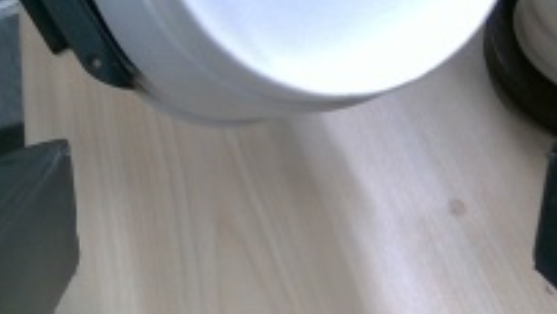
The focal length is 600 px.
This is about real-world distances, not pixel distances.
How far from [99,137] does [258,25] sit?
0.565 feet

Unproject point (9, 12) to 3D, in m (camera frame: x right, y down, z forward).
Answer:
(-0.591, -0.319, 1.264)

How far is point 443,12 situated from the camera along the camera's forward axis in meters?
0.096

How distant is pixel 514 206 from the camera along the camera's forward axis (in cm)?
20.7

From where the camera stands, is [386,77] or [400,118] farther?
[400,118]

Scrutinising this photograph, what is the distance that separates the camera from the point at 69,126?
0.249 m

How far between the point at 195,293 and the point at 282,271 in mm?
31

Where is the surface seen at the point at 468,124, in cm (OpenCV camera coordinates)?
(7.1, -1.3, 22.6)

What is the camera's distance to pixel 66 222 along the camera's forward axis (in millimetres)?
87

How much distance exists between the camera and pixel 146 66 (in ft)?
0.396

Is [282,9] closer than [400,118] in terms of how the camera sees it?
Yes

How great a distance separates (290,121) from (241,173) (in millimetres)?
29

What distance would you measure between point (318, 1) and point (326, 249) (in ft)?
0.422

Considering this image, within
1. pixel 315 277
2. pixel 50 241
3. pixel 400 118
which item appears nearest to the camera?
pixel 50 241

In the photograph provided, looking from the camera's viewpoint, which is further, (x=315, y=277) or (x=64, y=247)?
(x=315, y=277)

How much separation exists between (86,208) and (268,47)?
0.161 m

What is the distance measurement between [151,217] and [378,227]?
0.083 meters

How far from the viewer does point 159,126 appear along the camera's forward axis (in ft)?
0.799

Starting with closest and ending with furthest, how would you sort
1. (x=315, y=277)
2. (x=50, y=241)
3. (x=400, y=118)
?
(x=50, y=241)
(x=315, y=277)
(x=400, y=118)

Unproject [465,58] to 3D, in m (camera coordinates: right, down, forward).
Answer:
(0.075, -0.040, 0.241)

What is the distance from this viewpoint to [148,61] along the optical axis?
11.6cm

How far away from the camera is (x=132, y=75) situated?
0.146m

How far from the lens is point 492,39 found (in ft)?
0.762
